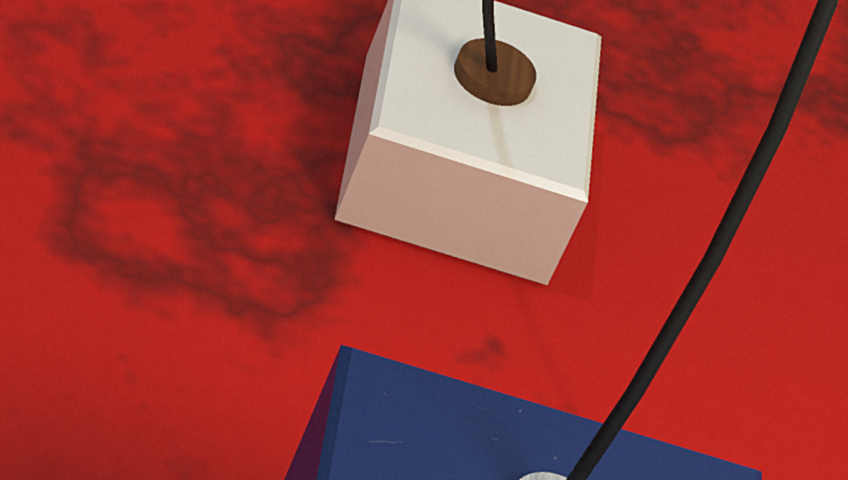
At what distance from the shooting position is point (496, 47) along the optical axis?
0.754 m

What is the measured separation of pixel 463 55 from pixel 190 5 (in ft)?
0.322

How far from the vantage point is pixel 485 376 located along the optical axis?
0.717 metres

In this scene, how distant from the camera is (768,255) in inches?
31.28

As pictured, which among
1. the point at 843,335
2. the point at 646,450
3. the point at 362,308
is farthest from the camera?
the point at 843,335

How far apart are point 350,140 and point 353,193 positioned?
0.037 metres

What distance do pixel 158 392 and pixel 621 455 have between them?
0.640ft

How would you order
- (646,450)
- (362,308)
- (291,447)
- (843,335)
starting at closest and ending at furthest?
1. (646,450)
2. (291,447)
3. (362,308)
4. (843,335)

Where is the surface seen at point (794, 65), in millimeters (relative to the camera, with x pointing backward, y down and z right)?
(-431, -29, 62)

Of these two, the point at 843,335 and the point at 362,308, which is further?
the point at 843,335

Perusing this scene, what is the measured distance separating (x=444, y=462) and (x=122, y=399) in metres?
0.191

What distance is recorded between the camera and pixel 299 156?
759mm

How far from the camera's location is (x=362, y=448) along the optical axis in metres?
0.492

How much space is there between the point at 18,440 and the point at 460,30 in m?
0.197

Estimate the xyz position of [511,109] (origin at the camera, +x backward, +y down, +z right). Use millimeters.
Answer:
(-744, -38, 25)

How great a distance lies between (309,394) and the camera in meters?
0.691

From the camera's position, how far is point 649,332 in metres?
0.752

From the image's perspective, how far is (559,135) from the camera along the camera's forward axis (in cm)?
74.2

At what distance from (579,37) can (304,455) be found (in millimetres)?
291

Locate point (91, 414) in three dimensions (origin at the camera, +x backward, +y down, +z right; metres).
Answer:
(-0.662, 0.045, -0.086)

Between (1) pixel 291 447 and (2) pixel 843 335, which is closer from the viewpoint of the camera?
(1) pixel 291 447

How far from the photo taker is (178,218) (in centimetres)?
72.4
